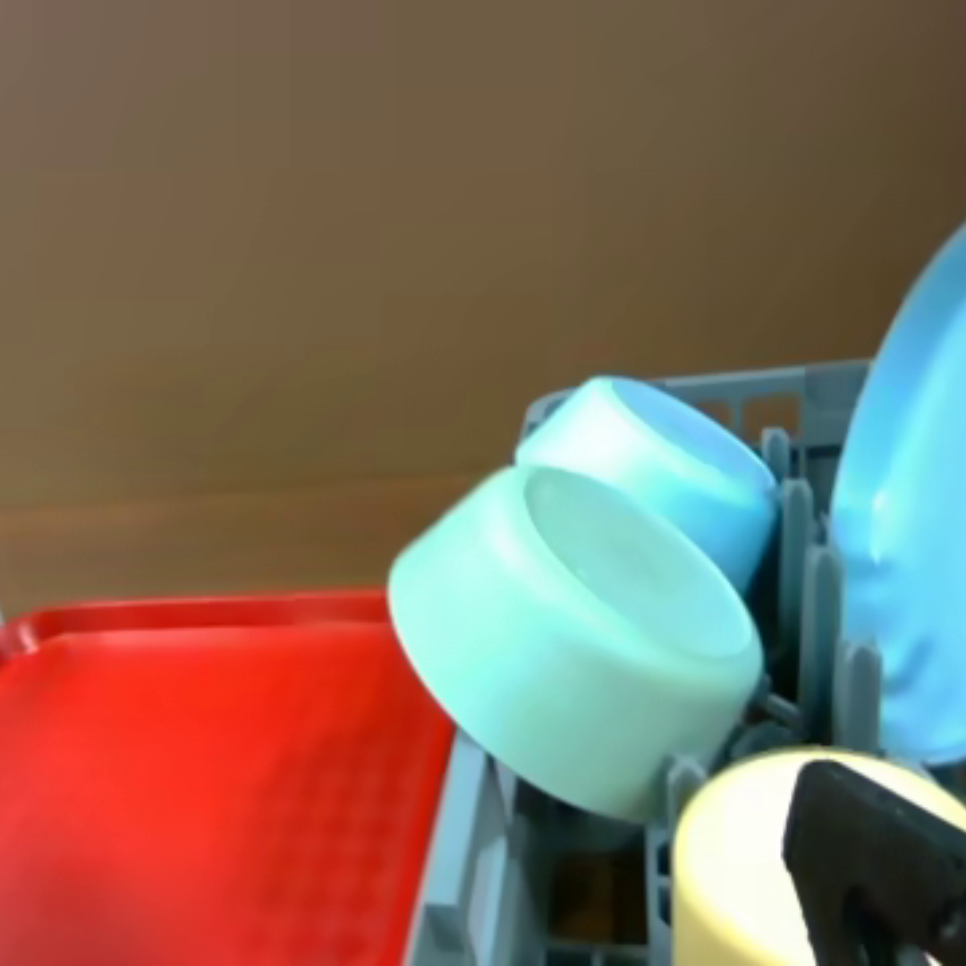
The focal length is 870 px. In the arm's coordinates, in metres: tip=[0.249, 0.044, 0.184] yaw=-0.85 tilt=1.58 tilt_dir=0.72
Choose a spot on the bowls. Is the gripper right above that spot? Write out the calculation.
Bowls: pixel (594, 645)
Where the gripper would land: below the picture
Error right in the picture ≈ 0.044 m
Error up in the picture ≈ 0.113 m
Picture right, in the arm's axes = (cos(yaw), sin(yaw)) = (cos(-0.85), sin(-0.85)) = (0.660, -0.751)
Picture up, in the arm's axes = (-sin(yaw), cos(yaw)) = (0.751, 0.660)
Move = error right * picture right + error up * picture up = 0.044 * (0.660, -0.751) + 0.113 * (0.751, 0.660) = (0.114, 0.042) m
Target = tip + move = (0.249, 0.044) + (0.114, 0.042) = (0.363, 0.086) m
Distance to move = sqrt(0.114^2 + 0.042^2) = 0.121 m
Lined up (within 0.02 m)? 0.121 >= 0.02, so no
